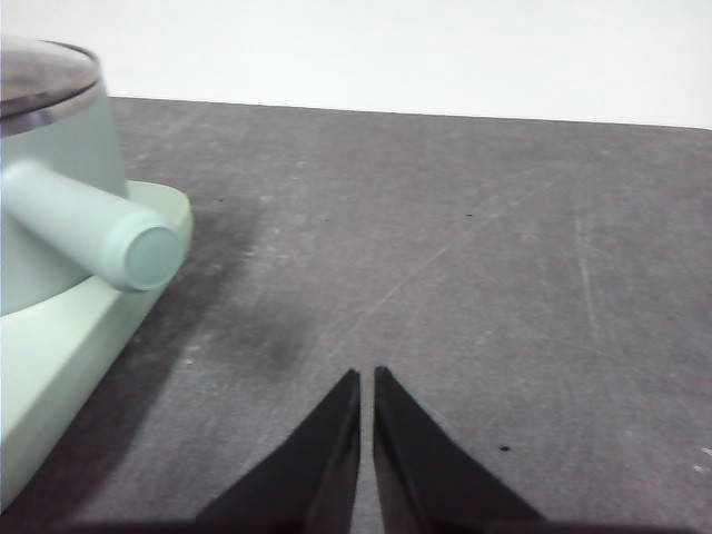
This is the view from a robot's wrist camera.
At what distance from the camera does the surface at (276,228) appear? about 413 millimeters
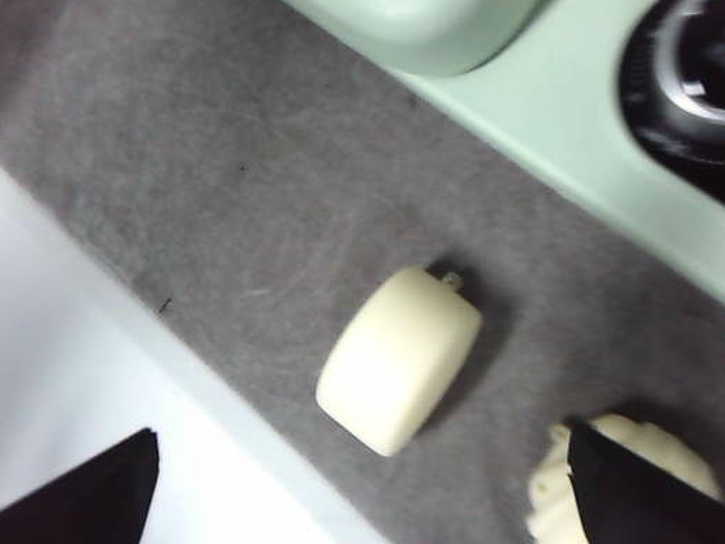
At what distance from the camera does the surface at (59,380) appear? about 312 millimeters
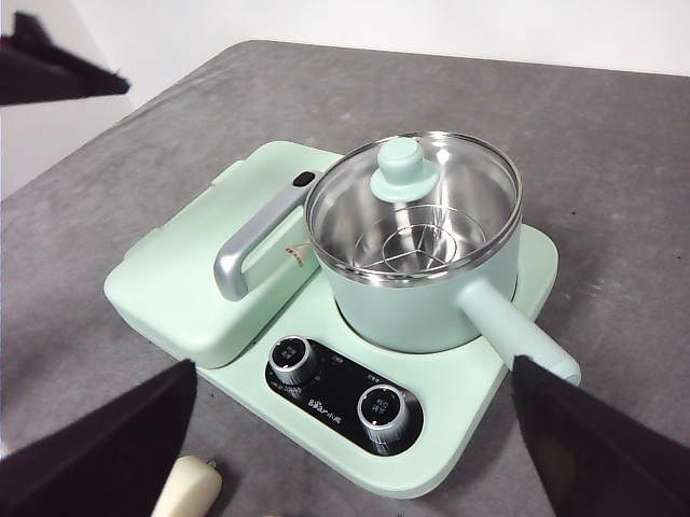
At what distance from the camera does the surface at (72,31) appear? about 1259 millimeters
